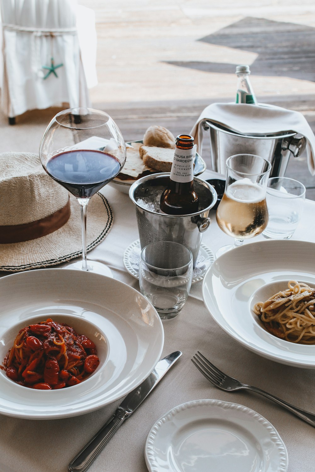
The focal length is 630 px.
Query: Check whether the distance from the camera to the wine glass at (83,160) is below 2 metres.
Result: yes
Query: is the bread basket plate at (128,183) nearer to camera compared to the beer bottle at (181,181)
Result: no
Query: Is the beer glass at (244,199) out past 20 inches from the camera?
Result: yes
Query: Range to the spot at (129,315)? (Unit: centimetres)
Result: 88.5 centimetres
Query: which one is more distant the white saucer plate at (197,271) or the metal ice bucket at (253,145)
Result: the metal ice bucket
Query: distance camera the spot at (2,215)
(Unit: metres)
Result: 1.065 metres
